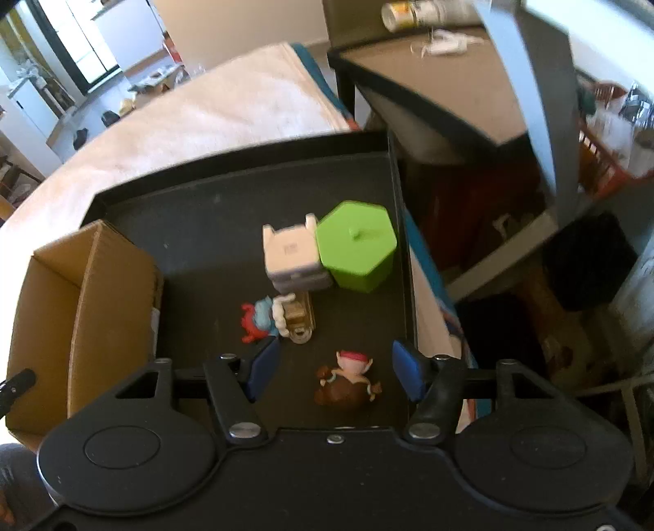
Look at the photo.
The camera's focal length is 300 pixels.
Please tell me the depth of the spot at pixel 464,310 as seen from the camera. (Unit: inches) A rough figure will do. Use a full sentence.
The spot at pixel 464,310 lies at roughly 19 inches from the camera.
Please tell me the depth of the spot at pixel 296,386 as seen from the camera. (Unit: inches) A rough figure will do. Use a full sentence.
The spot at pixel 296,386 lies at roughly 8 inches from the camera.
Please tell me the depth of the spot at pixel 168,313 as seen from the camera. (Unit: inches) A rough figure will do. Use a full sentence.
The spot at pixel 168,313 lies at roughly 10 inches from the camera.
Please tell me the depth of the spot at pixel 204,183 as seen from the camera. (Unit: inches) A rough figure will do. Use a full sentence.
The spot at pixel 204,183 lies at roughly 13 inches from the camera.
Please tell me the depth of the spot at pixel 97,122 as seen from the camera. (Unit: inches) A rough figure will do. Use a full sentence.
The spot at pixel 97,122 lies at roughly 60 inches from the camera.
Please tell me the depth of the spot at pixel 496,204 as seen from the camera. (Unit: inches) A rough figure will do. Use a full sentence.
The spot at pixel 496,204 lies at roughly 20 inches from the camera.
